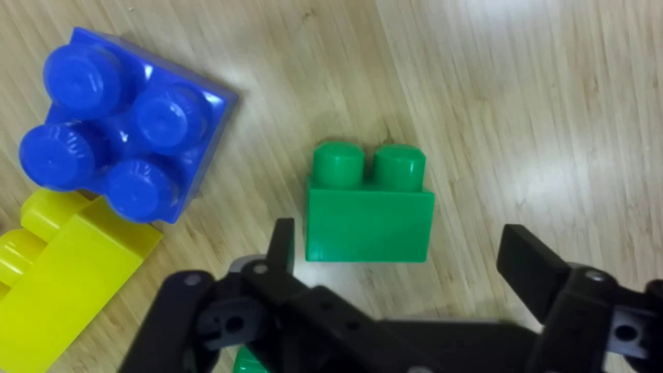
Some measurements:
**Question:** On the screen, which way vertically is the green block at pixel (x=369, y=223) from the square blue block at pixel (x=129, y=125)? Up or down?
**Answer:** down

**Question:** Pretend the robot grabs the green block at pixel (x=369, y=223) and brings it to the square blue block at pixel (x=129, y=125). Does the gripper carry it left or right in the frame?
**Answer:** left

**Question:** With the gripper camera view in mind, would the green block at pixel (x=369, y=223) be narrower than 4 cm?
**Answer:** no

